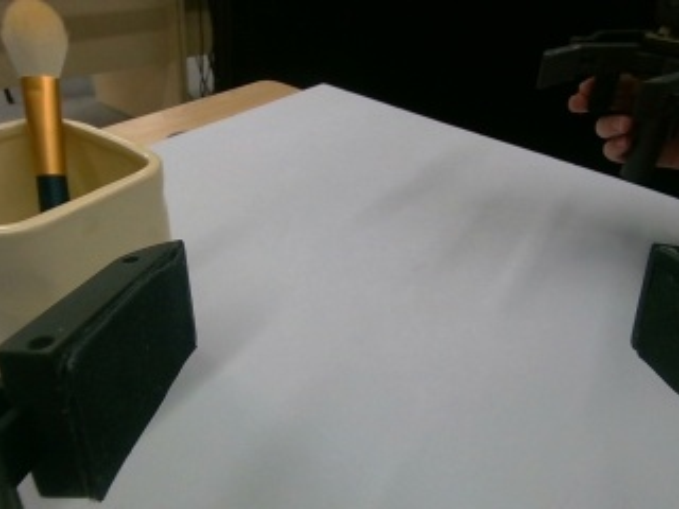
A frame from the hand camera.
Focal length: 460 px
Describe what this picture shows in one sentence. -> Dark gripper jaws frame a mostly empty white surface, with a cream container holding a brush on the left and a hand near another dark device at the upper right.
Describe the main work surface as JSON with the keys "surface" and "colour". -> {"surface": "flat tabletop", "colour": "white"}
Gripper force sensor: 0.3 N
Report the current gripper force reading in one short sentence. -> The gripper force reading is 0.3 N.
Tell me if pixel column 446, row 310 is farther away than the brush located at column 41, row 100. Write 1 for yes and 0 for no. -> 1
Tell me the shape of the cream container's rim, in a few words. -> Squarish with rounded corners.
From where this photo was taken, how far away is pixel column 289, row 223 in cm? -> 38.5 centimetres
